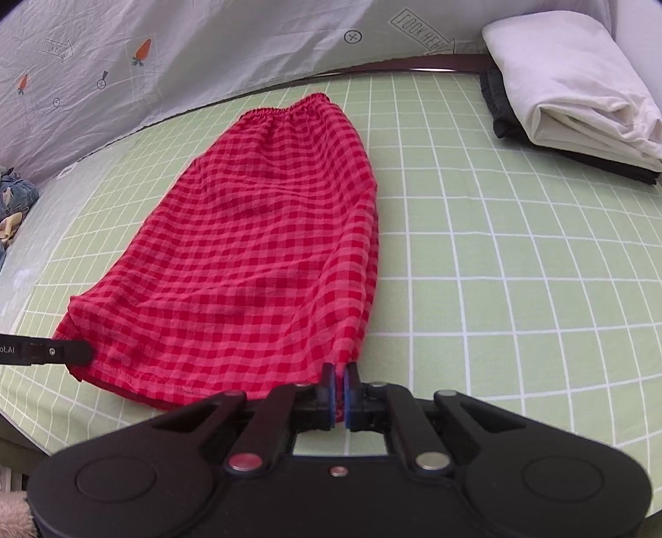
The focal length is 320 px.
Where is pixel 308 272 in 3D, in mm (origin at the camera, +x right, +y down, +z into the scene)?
(-17, 3, 247)

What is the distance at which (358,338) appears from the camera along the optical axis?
6.40 inches

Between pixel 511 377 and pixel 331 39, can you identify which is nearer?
pixel 511 377

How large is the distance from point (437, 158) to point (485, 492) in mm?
341

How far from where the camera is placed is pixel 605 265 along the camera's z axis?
8.34 inches

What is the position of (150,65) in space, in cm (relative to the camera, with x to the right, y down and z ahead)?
(-38.4, -43.8, 49.7)

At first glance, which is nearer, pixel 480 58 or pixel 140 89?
pixel 480 58

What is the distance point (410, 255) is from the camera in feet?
0.833

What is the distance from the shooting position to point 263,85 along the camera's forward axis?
53.6cm

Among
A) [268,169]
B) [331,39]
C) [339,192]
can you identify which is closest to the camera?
[339,192]

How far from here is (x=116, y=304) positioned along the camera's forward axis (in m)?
0.230

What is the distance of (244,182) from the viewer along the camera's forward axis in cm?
32.3

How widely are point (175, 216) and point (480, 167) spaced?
33.3 cm

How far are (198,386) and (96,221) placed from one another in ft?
1.263

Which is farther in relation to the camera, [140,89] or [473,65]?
[140,89]

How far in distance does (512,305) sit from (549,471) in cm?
19.4

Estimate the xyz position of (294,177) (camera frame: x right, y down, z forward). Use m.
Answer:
(-0.040, -0.099, 0.336)

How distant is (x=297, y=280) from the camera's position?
0.801 feet

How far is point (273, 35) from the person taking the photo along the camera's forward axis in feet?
1.533

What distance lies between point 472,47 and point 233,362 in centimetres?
61.8

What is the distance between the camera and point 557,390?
166 millimetres

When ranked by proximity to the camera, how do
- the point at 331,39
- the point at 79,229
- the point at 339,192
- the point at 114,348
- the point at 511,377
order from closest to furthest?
the point at 511,377 → the point at 114,348 → the point at 339,192 → the point at 79,229 → the point at 331,39

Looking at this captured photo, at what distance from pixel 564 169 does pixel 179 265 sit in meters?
0.436
